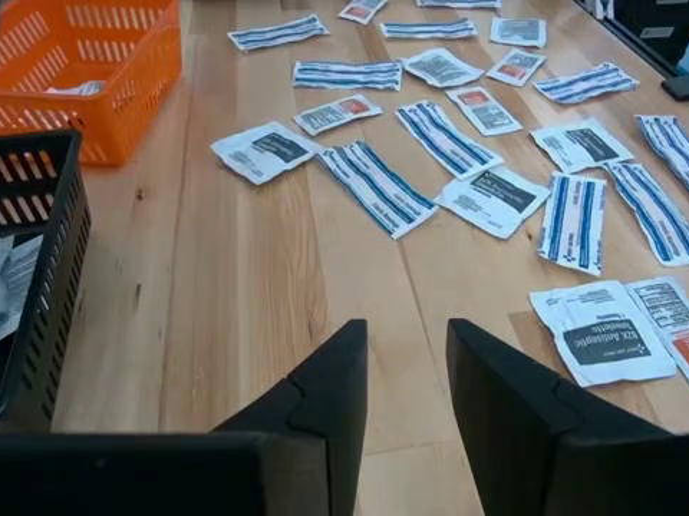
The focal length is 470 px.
From the middle of the image, which direction, left or right, should a sideways sweep go so that it meets the white packet at pixel column 609, row 344 on its way to the border?
Right.
If the white packet at pixel column 609, row 344 were pushed directly away from the blue-striped packet at pixel column 395, row 205, would it move to the left or right in the image?
Right.
With the camera's rightward direction counted as positive, is the sideways correction the gripper needs to line up with the bandage packet at pixel column 678, row 245 negative or positive?
Positive.
